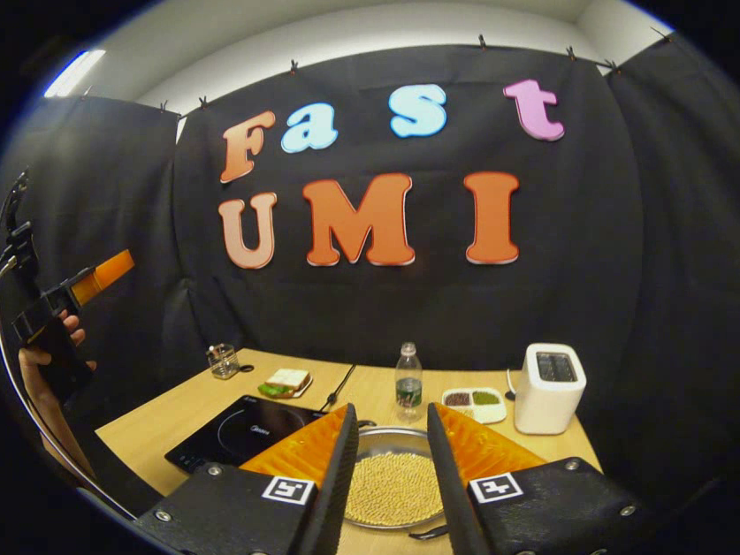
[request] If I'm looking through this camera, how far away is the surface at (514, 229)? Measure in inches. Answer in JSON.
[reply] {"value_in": 28.7}
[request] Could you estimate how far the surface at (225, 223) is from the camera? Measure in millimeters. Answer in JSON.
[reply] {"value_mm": 932}
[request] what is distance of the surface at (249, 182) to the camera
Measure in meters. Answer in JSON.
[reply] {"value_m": 0.880}
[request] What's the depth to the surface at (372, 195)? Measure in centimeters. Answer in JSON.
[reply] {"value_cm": 79.7}
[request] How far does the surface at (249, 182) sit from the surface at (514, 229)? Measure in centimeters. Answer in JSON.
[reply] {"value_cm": 87.9}
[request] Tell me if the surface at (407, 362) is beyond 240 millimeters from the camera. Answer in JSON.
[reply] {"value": true}
